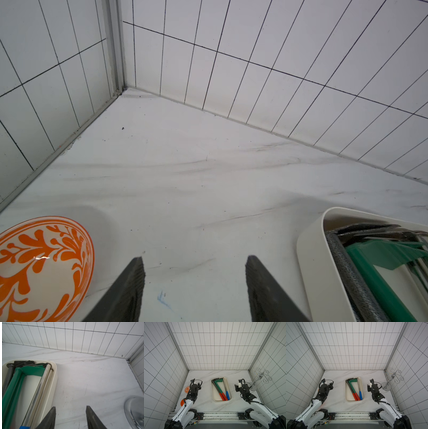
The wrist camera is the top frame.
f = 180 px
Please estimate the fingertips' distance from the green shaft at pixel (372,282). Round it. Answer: 0.29 m
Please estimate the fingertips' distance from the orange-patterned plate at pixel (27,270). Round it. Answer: 0.22 m
